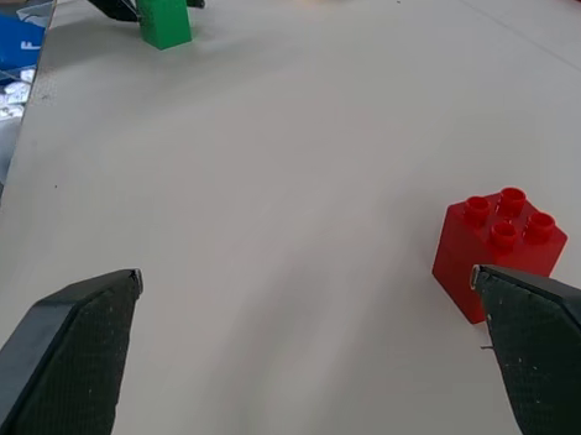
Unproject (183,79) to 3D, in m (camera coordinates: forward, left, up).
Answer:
(0.369, 0.080, 0.103)

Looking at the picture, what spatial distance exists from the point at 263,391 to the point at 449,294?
8.7 cm

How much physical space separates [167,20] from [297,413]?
34.3 cm

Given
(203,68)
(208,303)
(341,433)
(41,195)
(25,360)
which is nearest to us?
(25,360)

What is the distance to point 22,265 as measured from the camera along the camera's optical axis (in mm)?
226

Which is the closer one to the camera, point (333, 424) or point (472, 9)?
point (333, 424)

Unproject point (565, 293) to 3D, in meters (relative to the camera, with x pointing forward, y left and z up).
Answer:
(0.077, -0.044, -0.012)

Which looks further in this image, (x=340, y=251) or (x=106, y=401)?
(x=340, y=251)

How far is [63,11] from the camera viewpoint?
1.603ft

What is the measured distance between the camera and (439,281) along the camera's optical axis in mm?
207

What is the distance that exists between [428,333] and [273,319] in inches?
2.39

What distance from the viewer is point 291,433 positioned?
0.158 m

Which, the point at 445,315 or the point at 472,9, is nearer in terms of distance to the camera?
the point at 445,315

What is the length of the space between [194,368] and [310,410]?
0.151 feet

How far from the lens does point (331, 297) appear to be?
203mm

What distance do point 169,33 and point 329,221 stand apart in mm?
257

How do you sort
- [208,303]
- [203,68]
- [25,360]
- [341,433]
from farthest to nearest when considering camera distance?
[203,68] > [208,303] > [341,433] > [25,360]

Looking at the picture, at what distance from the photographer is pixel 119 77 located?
14.77 inches

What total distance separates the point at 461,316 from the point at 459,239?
3.2cm

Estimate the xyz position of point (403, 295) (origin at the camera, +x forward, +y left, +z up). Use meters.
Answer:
(0.202, -0.047, -0.033)

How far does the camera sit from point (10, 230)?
244mm

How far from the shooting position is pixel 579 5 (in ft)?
1.560

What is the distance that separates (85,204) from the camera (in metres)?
0.259
